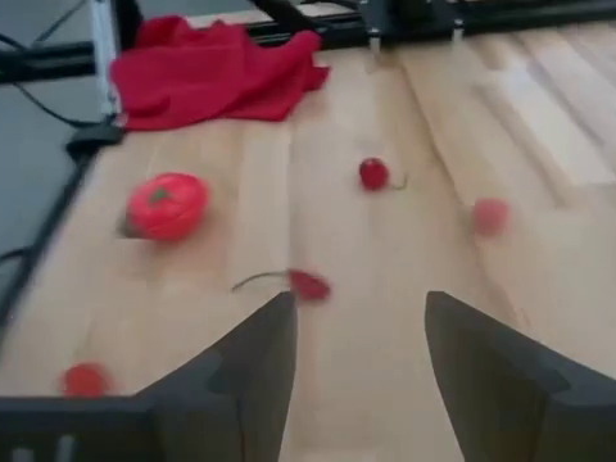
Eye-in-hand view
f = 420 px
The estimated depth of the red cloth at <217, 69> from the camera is 45.8 cm.
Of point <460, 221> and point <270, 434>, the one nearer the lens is point <270, 434>.
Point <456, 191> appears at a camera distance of 33.6 cm.
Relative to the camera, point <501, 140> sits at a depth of 37.7 cm.
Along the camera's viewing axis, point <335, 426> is 22.2 cm out.
